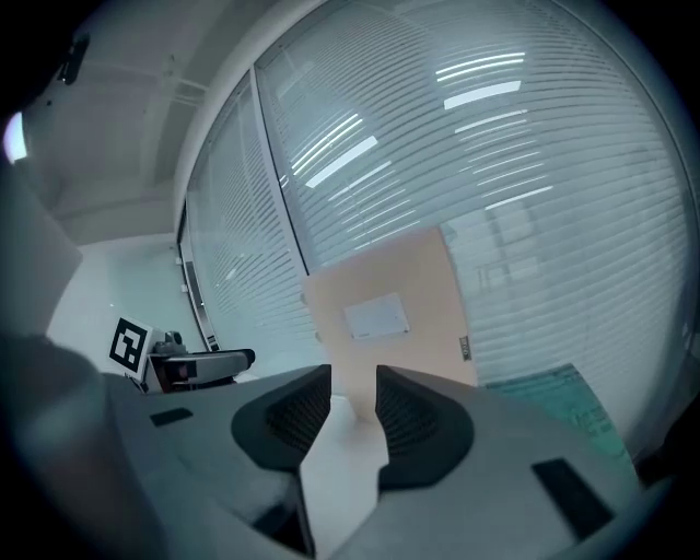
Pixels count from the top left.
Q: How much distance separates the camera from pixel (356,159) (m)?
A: 0.290 m.
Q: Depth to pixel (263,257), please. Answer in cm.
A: 48.7 cm.
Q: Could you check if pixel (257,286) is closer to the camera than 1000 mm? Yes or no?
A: Yes.
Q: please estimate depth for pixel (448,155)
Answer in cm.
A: 21.0 cm.
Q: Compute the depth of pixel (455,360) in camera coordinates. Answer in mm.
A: 186 mm.
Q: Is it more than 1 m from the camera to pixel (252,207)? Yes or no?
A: No.
